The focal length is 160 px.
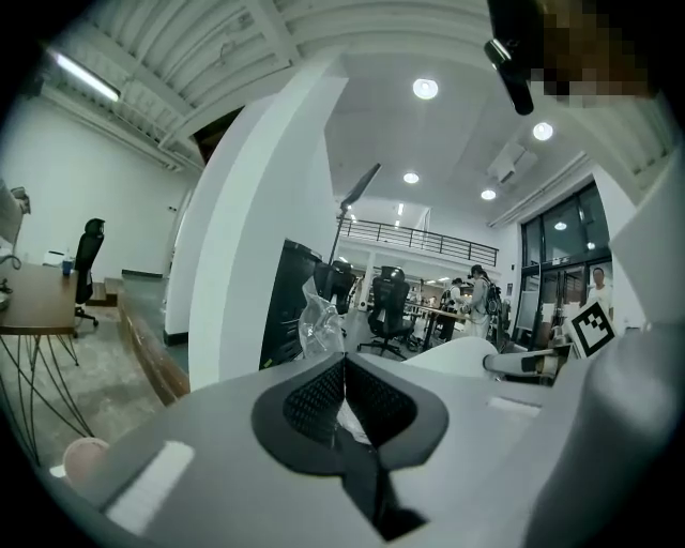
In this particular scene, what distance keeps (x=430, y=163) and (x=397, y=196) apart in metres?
2.171

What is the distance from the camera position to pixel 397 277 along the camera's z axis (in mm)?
1816

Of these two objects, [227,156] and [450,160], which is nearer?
[227,156]

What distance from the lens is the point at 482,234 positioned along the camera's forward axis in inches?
219.91

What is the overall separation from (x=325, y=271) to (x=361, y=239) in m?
4.813

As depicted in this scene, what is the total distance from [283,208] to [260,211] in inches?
5.05

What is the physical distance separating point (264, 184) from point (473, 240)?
308.94 inches

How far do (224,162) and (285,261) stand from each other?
1.086 metres

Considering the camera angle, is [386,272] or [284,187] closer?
[284,187]

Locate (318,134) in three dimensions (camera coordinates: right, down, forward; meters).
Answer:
(-0.129, -0.727, 0.685)

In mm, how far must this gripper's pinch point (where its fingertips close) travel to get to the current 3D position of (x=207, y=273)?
594

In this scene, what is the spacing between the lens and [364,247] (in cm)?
638.3

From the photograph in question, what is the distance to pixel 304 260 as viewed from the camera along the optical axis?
3.773 feet

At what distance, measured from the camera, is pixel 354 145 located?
4677mm

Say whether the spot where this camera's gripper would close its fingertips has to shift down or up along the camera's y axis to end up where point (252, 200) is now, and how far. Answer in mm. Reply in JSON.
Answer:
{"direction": "up", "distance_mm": 284}

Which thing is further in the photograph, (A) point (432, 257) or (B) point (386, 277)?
(A) point (432, 257)

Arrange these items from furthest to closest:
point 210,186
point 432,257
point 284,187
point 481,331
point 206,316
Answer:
point 432,257 > point 481,331 > point 210,186 > point 284,187 > point 206,316

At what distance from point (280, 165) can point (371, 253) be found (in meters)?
5.929

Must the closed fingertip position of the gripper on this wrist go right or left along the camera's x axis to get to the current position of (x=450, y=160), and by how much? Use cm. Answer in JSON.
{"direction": "right", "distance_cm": 351.7}

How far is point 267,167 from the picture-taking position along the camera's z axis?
460mm

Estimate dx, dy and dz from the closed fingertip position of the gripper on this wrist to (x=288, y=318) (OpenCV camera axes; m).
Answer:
(-0.389, 0.262, 0.963)

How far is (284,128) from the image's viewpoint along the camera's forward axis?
1.535 ft

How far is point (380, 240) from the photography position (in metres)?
6.423

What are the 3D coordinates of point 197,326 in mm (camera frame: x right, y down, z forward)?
(-526, 194, 451)

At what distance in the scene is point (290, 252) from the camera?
98.2 cm

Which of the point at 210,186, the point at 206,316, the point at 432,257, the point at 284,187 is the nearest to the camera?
the point at 206,316

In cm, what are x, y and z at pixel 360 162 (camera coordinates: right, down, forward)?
(64.3, -420.7, 537.9)
